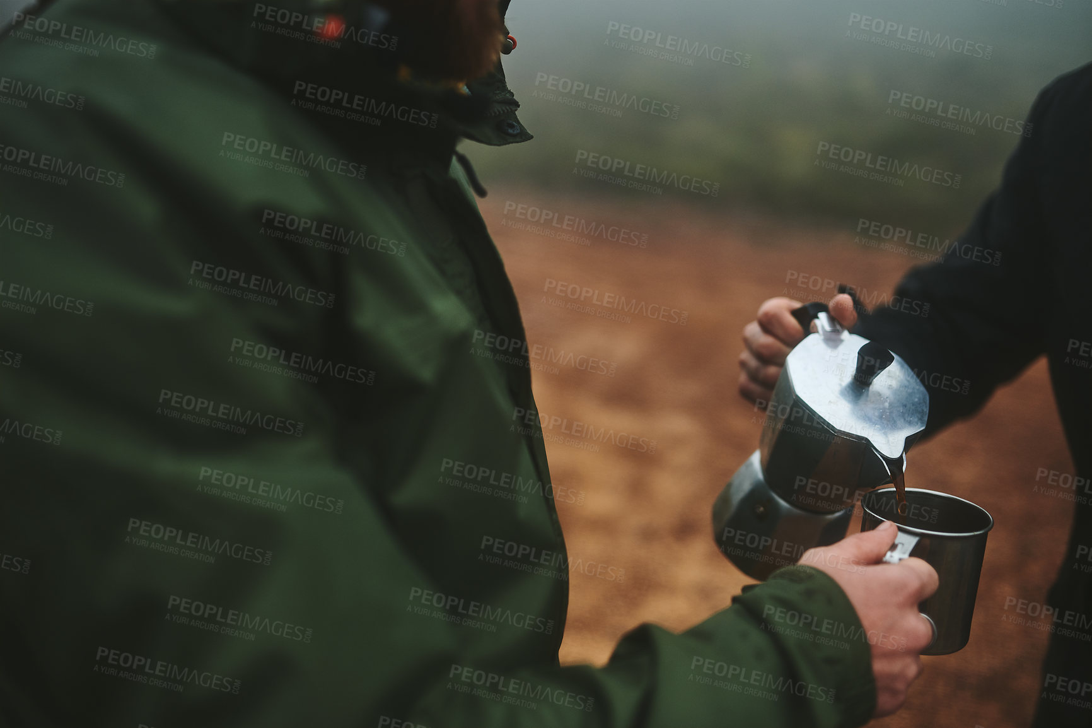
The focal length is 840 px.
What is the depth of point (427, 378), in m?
0.401
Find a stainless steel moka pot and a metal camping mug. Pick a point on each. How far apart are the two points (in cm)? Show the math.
Stainless steel moka pot: at (820, 447), depth: about 54.8 cm
Metal camping mug: at (939, 549), depth: about 49.3 cm
Gap in the image plane: about 7.5 cm
Depth gap = 54.8 - 49.3 = 5.5 cm
Distance = sqrt(gap in the image plane^2 + depth gap^2) = sqrt(7.5^2 + 5.5^2) = 9.3 cm
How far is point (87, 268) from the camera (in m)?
0.352
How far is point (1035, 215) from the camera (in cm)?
75.7
